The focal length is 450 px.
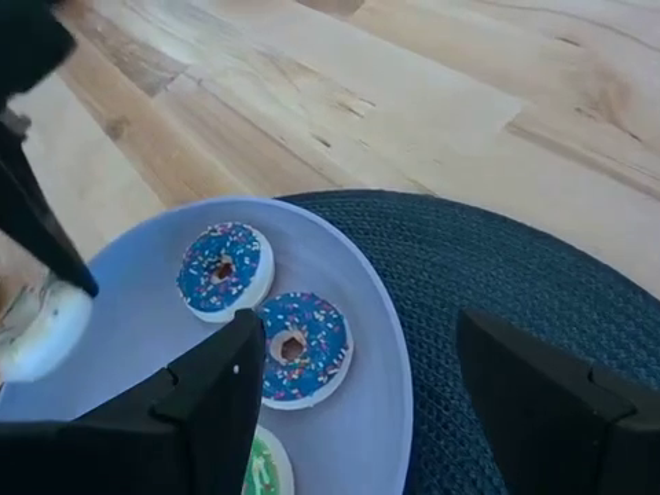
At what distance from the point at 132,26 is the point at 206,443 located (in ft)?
1.438

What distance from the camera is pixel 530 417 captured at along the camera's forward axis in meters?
0.077

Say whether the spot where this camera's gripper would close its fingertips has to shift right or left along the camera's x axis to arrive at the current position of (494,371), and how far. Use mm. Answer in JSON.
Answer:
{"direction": "right", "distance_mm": 24}

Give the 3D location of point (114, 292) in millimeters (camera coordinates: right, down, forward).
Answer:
(-114, 24, 234)

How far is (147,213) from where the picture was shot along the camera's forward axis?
0.277 meters

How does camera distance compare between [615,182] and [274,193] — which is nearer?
[615,182]

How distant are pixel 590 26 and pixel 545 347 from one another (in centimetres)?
22.6

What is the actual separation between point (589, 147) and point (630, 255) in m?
0.056

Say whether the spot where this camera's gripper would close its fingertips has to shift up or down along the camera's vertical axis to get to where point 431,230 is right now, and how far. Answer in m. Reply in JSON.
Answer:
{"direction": "up", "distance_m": 0.027}

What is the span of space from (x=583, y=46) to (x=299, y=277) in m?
0.190

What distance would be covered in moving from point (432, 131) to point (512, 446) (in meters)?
0.185

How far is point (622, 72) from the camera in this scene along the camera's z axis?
0.720 ft

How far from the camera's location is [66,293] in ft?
0.576

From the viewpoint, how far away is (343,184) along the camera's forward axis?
240 mm

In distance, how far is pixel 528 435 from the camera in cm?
7.8

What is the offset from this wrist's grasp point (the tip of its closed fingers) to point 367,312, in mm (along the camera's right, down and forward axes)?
(7, 7, 71)

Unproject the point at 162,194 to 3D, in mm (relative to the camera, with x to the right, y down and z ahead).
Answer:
(-106, -34, 281)

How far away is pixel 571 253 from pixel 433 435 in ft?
0.297

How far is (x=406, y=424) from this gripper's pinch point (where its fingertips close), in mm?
56

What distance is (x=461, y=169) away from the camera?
22.1 centimetres

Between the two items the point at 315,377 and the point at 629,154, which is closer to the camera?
the point at 315,377

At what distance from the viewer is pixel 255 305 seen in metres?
0.201

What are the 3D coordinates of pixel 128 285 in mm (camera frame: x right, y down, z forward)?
(-107, 20, 235)

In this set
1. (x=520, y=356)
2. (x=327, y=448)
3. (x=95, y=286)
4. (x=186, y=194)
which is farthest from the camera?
(x=186, y=194)

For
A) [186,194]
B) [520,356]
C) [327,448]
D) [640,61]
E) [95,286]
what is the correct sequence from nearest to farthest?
[520,356], [327,448], [95,286], [640,61], [186,194]

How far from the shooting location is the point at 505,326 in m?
0.097

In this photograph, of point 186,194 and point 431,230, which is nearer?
point 431,230
